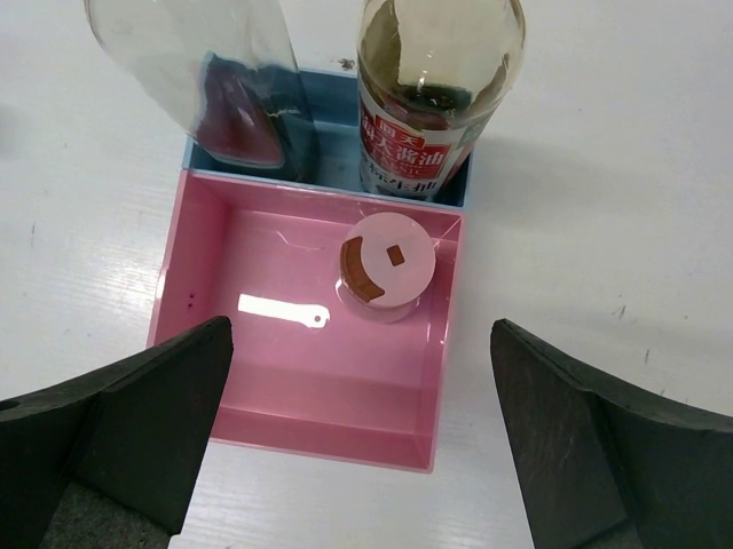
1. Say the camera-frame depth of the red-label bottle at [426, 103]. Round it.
17 centimetres
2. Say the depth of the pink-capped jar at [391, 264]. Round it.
22 centimetres
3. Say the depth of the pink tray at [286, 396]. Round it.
32 centimetres
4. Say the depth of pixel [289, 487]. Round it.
31 centimetres
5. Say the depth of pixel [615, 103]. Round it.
35 centimetres
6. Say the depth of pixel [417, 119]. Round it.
18 centimetres
